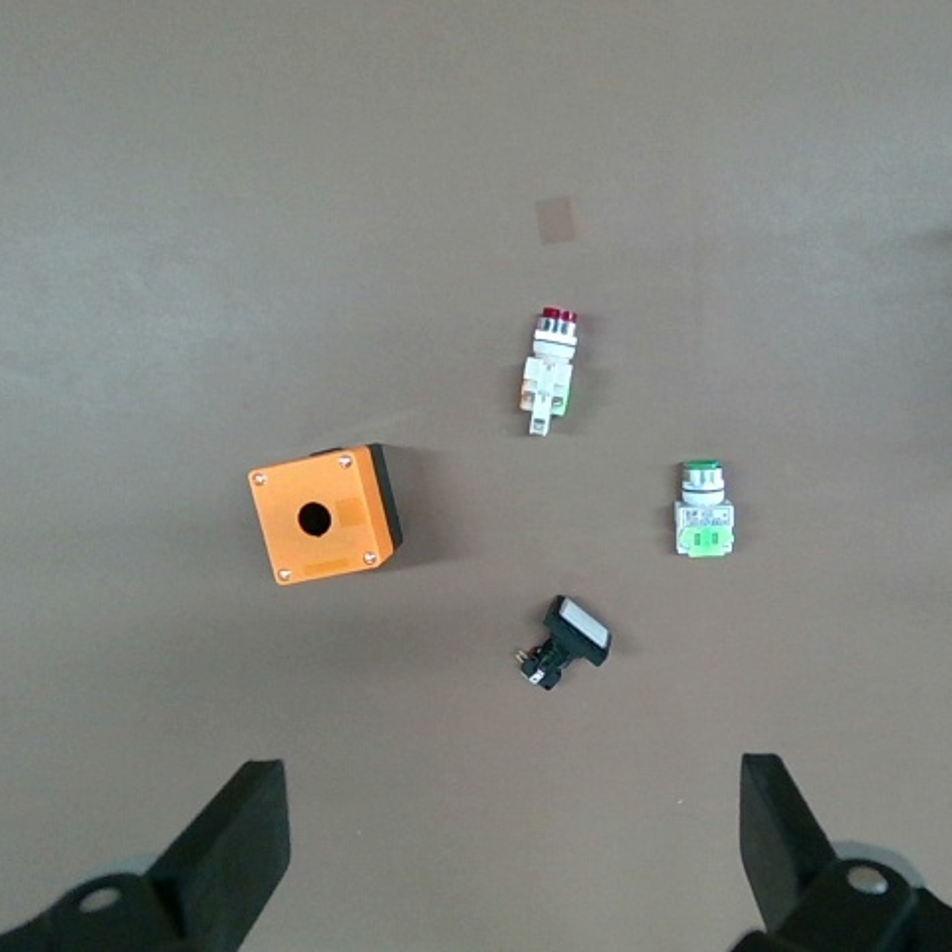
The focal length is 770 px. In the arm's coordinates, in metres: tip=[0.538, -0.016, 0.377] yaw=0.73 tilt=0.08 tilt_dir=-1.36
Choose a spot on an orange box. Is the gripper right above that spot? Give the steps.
Orange box: at (326, 504)
Where the gripper would land: (575, 484)
Error right in the image ≈ -0.157 m
Error up in the image ≈ 0.000 m
Image right, in the arm's axes = (cos(yaw), sin(yaw)) = (cos(0.73), sin(0.73)) = (0.745, 0.667)
Image up, in the arm's axes = (-sin(yaw), cos(yaw)) = (-0.667, 0.745)
Move = error right × image right + error up × image up = -0.157 × (0.745, 0.667) + 0.000 × (-0.667, 0.745) = (-0.117, -0.105) m
New position = tip + move = (0.538, -0.016) + (-0.117, -0.105) = (0.421, -0.121) m
Length of the move = √((-0.117)² + (-0.105)²) = 0.157 m
Lined up (within 0.02 m)? 0.157 ≥ 0.02, so no
